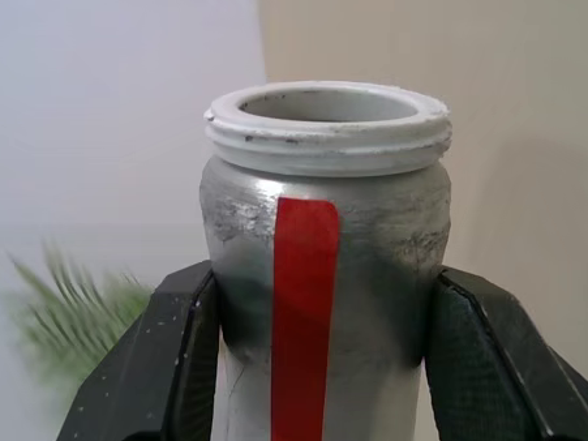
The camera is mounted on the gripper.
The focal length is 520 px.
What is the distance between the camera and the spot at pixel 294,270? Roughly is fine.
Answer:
Somewhere near 3 inches.
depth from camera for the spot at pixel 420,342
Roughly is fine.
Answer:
Looks like 4 inches.
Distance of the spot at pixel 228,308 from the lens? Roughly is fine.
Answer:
Looks like 3 inches.
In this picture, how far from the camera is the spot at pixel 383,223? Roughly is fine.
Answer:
It's roughly 3 inches from the lens.
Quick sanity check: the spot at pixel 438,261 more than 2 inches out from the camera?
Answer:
yes
